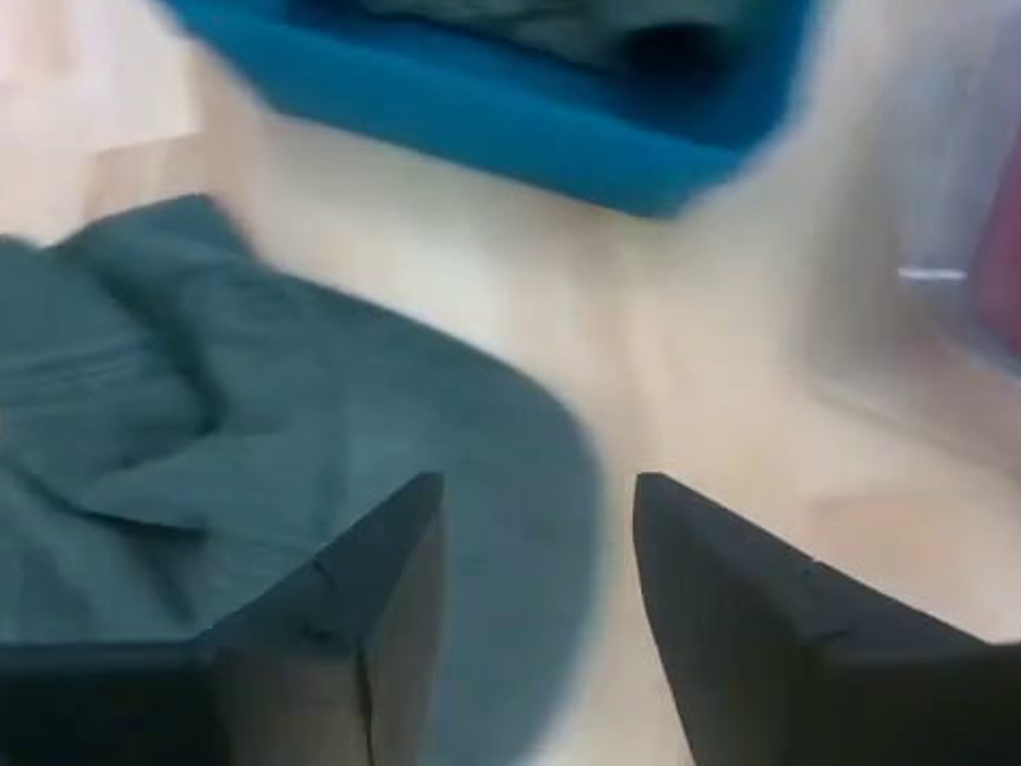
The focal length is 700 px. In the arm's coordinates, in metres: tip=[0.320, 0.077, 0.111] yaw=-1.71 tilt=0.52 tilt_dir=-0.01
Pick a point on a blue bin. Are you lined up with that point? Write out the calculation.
Blue bin: at (618, 142)
Going straight down, the gripper lands at: (541, 496)
Gap right in the image ≈ 0.020 m
Gap up in the image ≈ 0.094 m
Image right, in the arm's axes = (cos(yaw), sin(yaw)) = (cos(-1.71), sin(-1.71)) = (-0.139, -0.990)
Image up, in the arm's axes = (-sin(yaw), cos(yaw)) = (0.990, -0.139)
Move = gap right × image right + gap up × image up = 0.020 × (-0.139, -0.990) + 0.094 × (0.990, -0.139) = (0.090, -0.033) m
New position = tip + move = (0.320, 0.077) + (0.090, -0.033) = (0.410, 0.044) m
Distance to move = √(0.090² + (-0.033)²) = 0.096 m
Lined up (within 0.02 m)? 0.096 ≥ 0.02, so no
